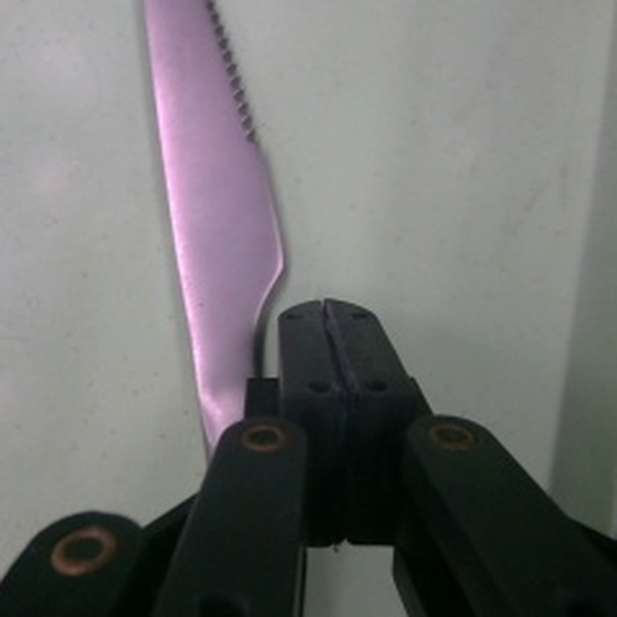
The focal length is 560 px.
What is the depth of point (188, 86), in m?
0.121
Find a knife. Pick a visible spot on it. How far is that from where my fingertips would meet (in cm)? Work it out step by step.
Where the fingertips would meet: pixel (324, 346), depth ≈ 11.4 cm
Knife: pixel (227, 237), depth ≈ 11.7 cm
Ahead = object depth - fingertip depth = 11.7 - 11.4 = 0.3 cm
Right of the fingertips ≈ -2.0 cm
Down from the fingertips ≈ -2.2 cm
Total distance = √(ahead² + right² + down²) = √(0.3² + (-2.0)² + (-2.2)²) = 3.0 cm
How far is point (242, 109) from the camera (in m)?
0.121
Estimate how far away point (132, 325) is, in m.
0.115
